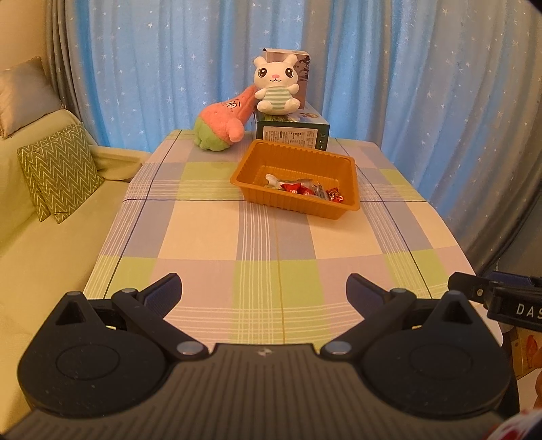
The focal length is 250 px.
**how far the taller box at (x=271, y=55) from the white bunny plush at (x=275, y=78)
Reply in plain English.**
Straight line: 104 millimeters.

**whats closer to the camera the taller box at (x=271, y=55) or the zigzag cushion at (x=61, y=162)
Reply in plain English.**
The taller box is nearer the lens.

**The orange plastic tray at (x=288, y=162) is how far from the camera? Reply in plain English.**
Looks like 668 millimeters.

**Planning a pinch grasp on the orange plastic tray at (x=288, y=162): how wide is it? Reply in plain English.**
Close to 273 millimeters.

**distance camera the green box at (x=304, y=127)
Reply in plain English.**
Somewhere near 661 millimeters.

